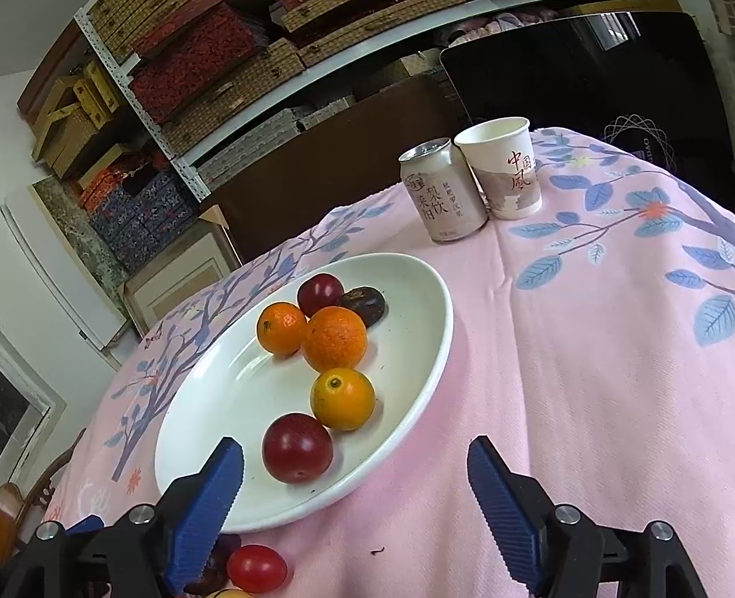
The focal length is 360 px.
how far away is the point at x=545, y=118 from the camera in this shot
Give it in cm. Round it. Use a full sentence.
The point at x=545, y=118 has a depth from the camera of 84 centimeters.

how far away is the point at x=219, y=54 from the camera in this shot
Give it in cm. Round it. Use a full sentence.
The point at x=219, y=54 has a depth from the camera of 83 centimeters.

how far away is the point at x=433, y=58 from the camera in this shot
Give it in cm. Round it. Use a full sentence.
The point at x=433, y=58 has a depth from the camera of 97 centimeters.

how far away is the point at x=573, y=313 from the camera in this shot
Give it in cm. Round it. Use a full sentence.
The point at x=573, y=313 has a depth from the camera of 19 centimeters.

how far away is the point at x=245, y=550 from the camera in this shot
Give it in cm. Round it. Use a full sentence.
The point at x=245, y=550 has a depth from the camera of 14 centimeters.

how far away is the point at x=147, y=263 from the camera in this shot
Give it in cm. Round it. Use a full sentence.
The point at x=147, y=263 has a depth from the camera of 132 centimeters.

